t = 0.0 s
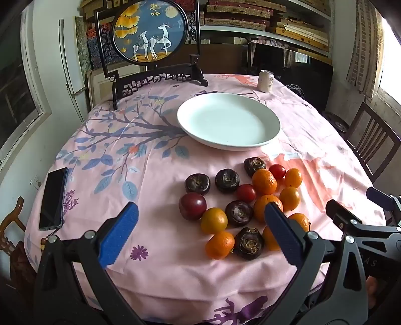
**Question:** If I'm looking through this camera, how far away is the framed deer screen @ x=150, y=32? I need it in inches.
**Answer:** 16.2 in

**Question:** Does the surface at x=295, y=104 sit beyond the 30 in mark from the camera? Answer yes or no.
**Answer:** no

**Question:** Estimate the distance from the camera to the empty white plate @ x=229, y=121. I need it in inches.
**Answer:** 15.2 in

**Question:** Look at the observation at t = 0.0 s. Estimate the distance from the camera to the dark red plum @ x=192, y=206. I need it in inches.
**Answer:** 7.7 in

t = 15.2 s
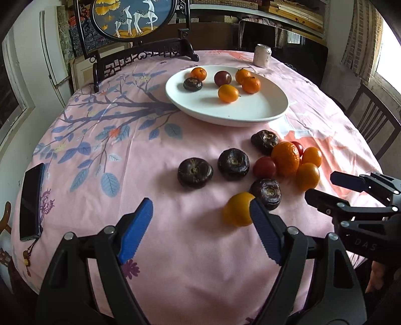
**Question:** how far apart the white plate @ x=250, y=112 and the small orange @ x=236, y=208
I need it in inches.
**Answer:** 7.9 in

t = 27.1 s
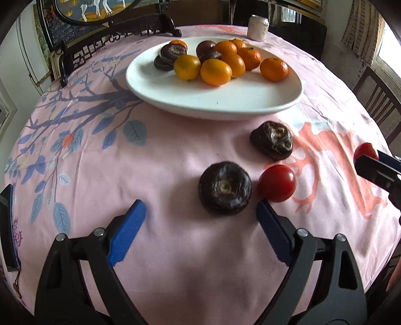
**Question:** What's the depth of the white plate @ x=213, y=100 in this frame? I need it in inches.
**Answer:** 6.8 in

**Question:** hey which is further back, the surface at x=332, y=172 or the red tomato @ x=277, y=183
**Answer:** the surface at x=332, y=172

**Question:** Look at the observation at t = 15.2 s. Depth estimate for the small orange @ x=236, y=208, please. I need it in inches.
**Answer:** 5.4 in

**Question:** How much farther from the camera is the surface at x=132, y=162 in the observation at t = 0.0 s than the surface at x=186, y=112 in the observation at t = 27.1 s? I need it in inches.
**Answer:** 6.3 in

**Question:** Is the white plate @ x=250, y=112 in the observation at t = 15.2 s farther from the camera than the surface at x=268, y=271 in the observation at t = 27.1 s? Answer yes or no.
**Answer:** yes

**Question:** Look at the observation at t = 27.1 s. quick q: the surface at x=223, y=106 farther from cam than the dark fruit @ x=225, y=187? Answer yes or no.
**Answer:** yes

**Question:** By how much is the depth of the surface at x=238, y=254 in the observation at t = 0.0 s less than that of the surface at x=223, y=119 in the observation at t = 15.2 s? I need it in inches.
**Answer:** 1.9 in

